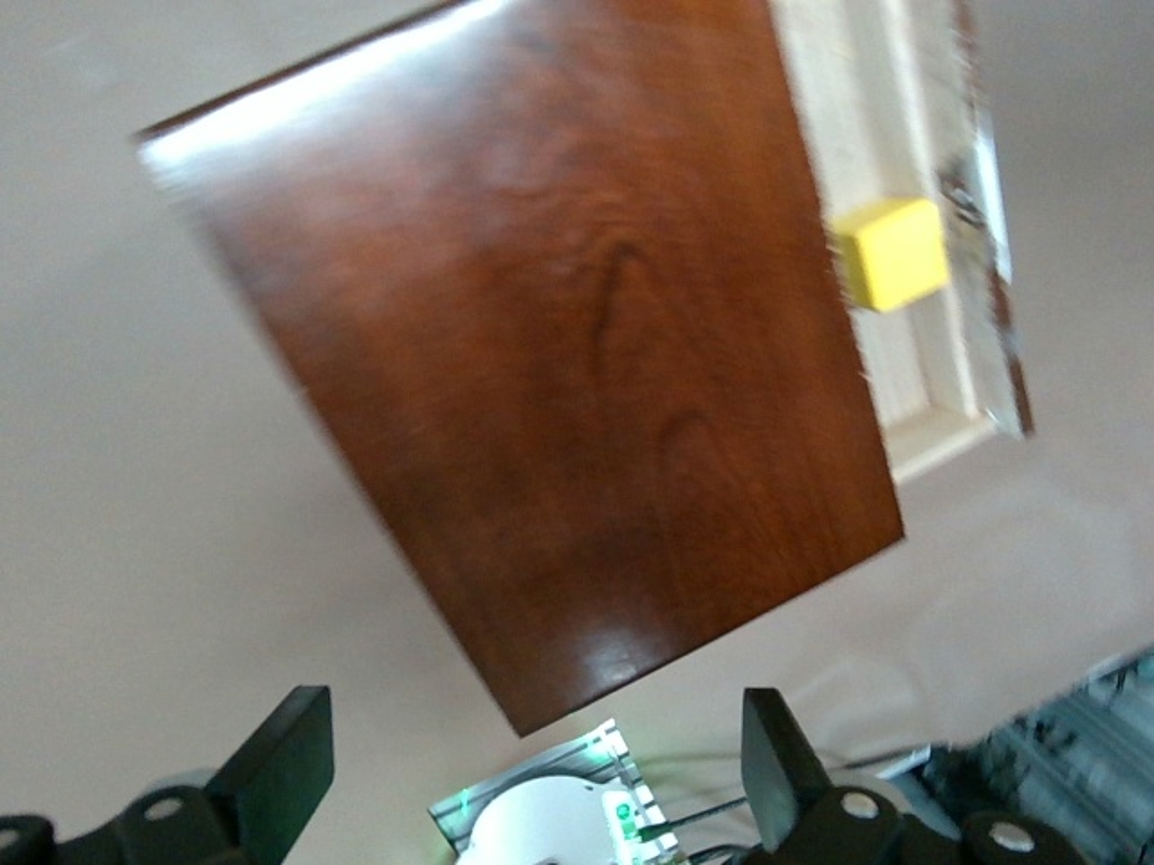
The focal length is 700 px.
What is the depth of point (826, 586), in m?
0.684
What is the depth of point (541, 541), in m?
0.356
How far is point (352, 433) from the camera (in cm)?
31.5
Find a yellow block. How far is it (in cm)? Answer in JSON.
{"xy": [891, 242], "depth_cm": 39.4}
